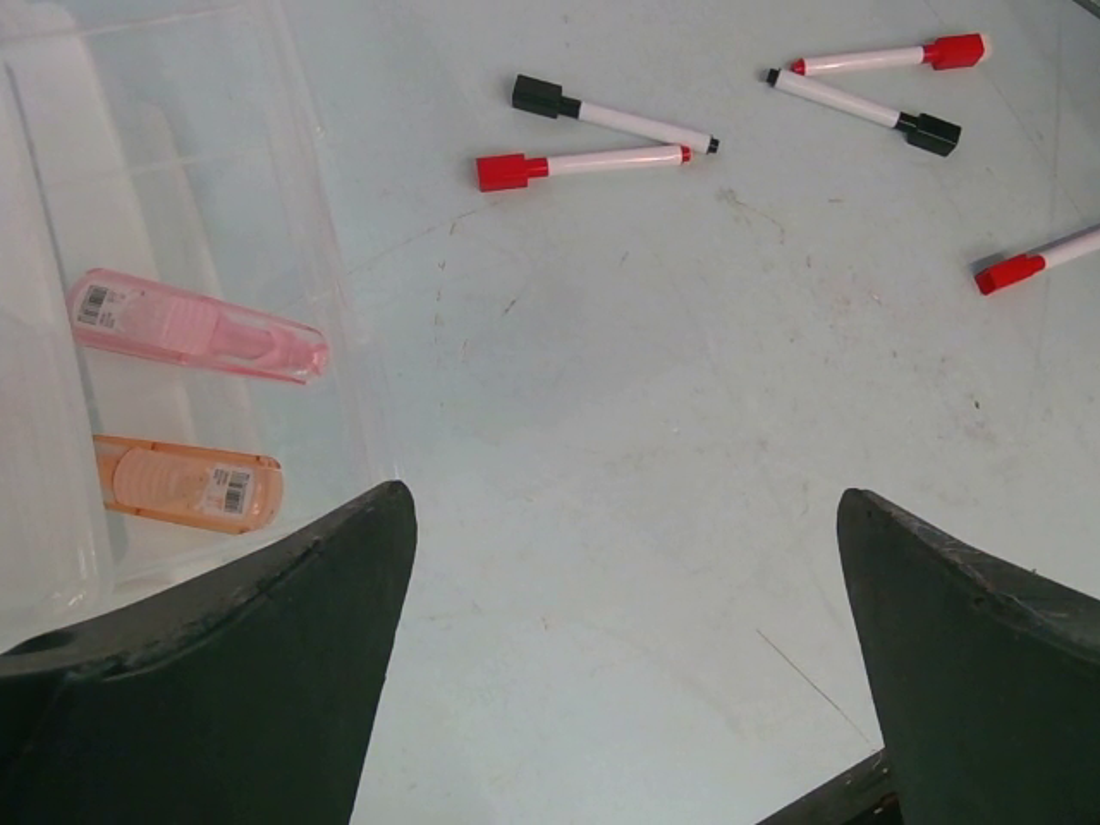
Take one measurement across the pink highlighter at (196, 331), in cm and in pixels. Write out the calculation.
Actual size ~ 2.5 cm
Opposite edges: (190, 365), (204, 296)
Size in the image = sqrt((204 - 190)**2 + (365 - 296)**2) = 70 px
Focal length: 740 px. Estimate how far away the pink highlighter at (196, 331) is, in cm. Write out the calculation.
Distance from the camera = focal length * actual size / size in the image = 740 * 2.5 / 70 = 26.4 cm
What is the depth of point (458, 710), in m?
0.319
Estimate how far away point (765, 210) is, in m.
0.374
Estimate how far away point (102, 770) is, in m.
0.062
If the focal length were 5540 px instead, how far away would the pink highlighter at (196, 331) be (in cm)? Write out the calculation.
Distance from the camera = focal length * actual size / size in the image = 5540 * 2.5 / 70 = 197.9 cm
